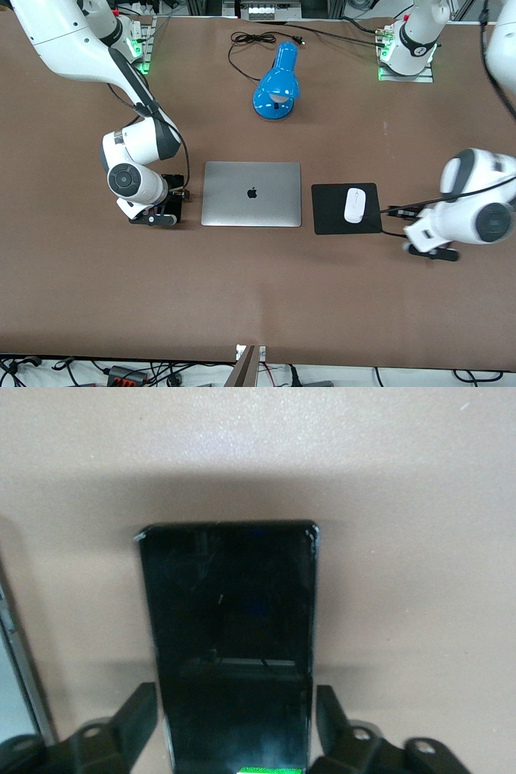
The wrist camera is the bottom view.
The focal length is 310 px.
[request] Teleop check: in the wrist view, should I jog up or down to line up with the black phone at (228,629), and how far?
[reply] From the hand camera's perspective, the black phone at (228,629) is offset from the gripper centerline by 4.6 cm up.
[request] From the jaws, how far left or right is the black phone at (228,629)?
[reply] Compared with the fingertips, the black phone at (228,629) sits off to the side by 0.2 cm to the left.
